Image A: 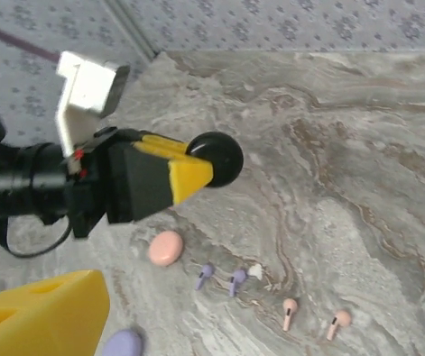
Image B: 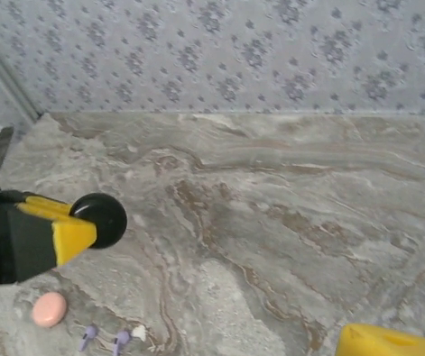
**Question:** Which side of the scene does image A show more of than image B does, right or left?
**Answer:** Left.

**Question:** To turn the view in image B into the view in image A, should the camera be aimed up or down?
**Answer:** Down.

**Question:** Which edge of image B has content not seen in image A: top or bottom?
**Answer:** Top.

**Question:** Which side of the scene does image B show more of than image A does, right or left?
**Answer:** Right.

